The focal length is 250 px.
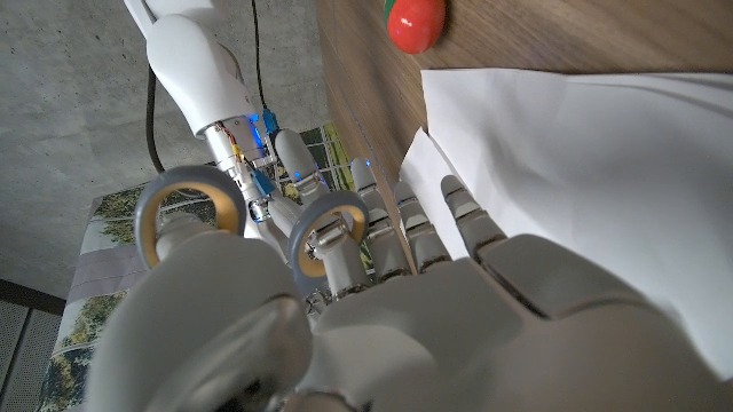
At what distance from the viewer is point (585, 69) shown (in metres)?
0.149

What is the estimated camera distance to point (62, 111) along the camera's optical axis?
74.6 centimetres

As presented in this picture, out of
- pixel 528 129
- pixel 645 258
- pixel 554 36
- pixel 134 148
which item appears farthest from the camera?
pixel 134 148

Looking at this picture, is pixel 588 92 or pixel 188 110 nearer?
pixel 588 92

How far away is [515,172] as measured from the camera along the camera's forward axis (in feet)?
0.696

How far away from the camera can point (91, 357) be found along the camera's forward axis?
1.831ft

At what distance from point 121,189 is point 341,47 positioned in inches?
39.00

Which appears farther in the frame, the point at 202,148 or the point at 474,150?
the point at 202,148

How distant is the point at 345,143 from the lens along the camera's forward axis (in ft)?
2.921

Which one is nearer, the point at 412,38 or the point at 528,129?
the point at 528,129

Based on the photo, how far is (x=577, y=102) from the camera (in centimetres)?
15.4

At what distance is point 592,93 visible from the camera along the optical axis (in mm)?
145

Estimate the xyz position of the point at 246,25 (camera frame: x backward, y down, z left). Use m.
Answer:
(-0.743, -0.500, 0.333)

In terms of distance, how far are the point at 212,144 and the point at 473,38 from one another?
0.276 metres

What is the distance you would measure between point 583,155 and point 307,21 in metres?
0.869

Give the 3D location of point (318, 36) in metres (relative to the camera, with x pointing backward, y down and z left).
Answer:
(-0.826, -0.525, 0.136)

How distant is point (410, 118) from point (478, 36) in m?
0.162

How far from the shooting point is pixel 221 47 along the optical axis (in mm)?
273

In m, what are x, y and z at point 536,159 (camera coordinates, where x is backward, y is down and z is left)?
(-0.191, -0.036, -0.132)

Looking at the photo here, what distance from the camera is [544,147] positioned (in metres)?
0.182

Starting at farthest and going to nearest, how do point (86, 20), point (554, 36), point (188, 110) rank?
point (86, 20), point (188, 110), point (554, 36)

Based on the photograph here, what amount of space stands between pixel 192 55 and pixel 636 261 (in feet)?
1.239

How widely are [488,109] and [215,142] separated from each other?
0.273 metres
